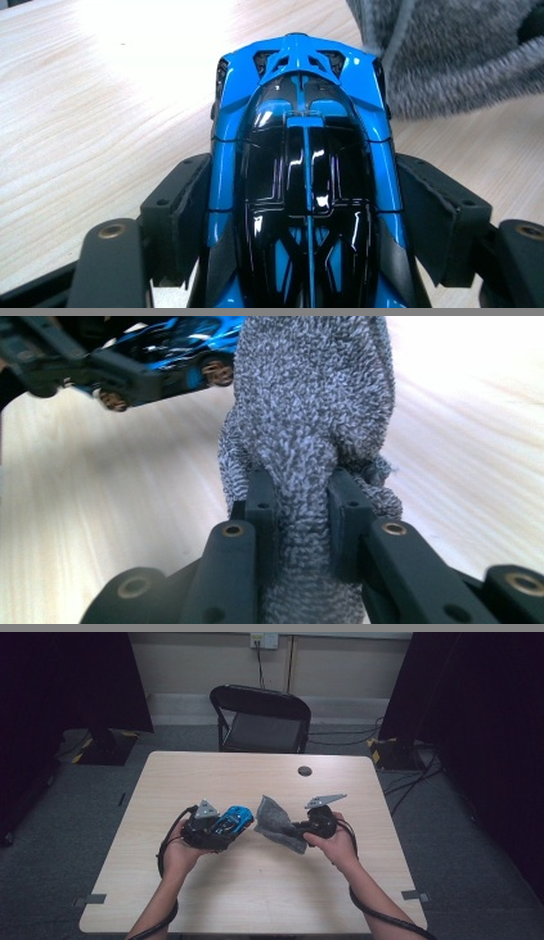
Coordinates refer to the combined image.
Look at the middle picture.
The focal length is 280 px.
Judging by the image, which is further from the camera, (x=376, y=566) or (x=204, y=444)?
(x=204, y=444)

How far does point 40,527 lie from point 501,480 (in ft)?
1.203

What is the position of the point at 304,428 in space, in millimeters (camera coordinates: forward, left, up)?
(93, -11, 14)

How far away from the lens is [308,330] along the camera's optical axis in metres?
0.095

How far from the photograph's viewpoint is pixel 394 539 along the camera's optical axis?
66 mm

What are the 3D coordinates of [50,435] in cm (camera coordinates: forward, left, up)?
(33.8, 27.0, 4.1)

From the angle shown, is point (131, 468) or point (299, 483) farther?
point (131, 468)

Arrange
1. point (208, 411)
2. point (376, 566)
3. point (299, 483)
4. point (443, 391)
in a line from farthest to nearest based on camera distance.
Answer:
1. point (208, 411)
2. point (443, 391)
3. point (299, 483)
4. point (376, 566)

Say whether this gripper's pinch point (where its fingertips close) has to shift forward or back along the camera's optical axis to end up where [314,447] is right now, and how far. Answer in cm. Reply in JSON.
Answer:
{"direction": "back", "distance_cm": 2.1}

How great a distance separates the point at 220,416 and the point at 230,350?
11.5cm

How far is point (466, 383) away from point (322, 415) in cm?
18.6

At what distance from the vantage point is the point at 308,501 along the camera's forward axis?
0.088m

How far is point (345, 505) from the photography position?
0.076 m

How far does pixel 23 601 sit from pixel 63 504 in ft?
0.279

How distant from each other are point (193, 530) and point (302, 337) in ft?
0.528

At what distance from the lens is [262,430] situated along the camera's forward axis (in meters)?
0.100

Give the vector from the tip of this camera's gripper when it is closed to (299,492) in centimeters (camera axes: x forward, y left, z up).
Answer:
(-2.3, 0.0, -0.1)

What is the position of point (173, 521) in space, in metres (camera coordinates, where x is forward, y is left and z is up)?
(0.218, 0.076, -0.041)

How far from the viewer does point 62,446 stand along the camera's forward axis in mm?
319

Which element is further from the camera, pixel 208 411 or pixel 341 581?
pixel 208 411

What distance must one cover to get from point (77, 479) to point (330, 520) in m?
0.288

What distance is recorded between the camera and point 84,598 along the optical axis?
0.202 metres

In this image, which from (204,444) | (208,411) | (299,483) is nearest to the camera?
(299,483)

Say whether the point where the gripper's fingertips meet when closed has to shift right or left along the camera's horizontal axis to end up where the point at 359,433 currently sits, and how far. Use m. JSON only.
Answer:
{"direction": "right", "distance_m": 0.021}

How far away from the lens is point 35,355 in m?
0.153

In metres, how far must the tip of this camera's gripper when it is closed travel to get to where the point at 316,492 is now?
0.024

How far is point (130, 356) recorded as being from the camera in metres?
0.185
